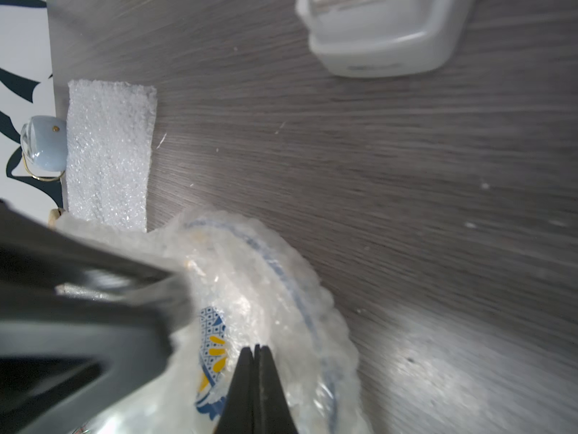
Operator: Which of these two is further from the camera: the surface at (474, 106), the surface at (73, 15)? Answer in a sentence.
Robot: Comparing how far the surface at (474, 106) and the surface at (73, 15) are from the camera, the farther is the surface at (73, 15).
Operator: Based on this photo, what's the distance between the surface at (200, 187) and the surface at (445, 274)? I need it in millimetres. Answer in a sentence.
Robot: The vector from the surface at (200, 187) to the surface at (445, 274) has a length of 169 mm.
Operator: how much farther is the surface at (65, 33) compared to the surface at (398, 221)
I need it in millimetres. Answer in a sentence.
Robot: The front-to-back separation from the surface at (398, 221) back to the surface at (65, 33) is 245 mm.
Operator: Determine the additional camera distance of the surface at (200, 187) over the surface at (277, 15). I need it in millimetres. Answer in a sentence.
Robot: From the camera, the surface at (200, 187) is more distant than the surface at (277, 15) by 57 mm.
